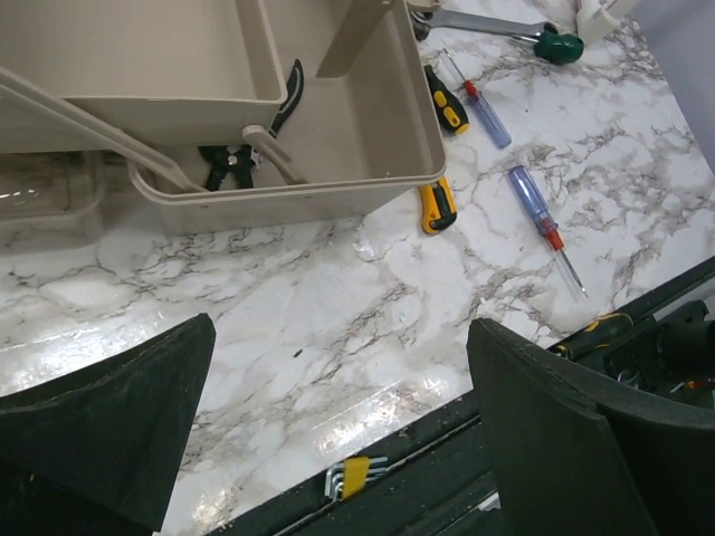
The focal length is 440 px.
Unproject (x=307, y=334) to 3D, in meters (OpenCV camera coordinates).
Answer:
(-0.044, 0.051, 0.369)

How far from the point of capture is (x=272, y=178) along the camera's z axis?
0.386 m

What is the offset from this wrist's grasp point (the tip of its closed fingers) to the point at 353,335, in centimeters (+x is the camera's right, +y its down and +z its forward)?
(0.0, 3.6, 23.4)

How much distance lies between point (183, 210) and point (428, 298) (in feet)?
0.779

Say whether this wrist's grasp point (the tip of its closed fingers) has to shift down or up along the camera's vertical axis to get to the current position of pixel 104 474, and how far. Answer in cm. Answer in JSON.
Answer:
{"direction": "down", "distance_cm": 2.1}

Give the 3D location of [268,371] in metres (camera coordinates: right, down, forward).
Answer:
(-0.073, 0.078, 0.350)

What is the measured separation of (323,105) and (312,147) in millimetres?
49

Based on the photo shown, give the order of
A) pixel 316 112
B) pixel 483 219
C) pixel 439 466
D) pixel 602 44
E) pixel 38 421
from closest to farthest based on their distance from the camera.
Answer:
pixel 38 421 < pixel 439 466 < pixel 316 112 < pixel 483 219 < pixel 602 44

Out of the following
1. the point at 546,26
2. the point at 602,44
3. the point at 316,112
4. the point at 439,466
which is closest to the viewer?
the point at 439,466

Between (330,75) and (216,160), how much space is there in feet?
0.499

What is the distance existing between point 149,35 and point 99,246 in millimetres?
161

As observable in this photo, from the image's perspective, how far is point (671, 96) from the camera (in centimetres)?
66.4

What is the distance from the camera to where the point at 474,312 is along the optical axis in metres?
0.436

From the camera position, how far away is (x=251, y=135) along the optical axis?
0.773 ft

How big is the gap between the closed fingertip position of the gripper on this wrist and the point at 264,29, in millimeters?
174

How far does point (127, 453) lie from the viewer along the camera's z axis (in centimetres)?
9.4

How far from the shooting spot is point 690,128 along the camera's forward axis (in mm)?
668

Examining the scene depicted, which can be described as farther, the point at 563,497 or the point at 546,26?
the point at 546,26

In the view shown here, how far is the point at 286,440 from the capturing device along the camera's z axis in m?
0.342

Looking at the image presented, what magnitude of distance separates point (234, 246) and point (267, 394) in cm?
12.4

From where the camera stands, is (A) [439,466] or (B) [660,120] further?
(B) [660,120]

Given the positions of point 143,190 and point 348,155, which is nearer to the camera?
point 143,190

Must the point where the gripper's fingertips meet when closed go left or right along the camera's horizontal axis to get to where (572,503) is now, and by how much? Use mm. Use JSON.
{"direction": "right", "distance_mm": 45}

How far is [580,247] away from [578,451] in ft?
1.619

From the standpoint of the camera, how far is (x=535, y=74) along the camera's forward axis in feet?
1.829

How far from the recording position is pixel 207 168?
0.364 metres

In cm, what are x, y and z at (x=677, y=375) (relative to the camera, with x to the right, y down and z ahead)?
(36.1, 11.7, 49.3)
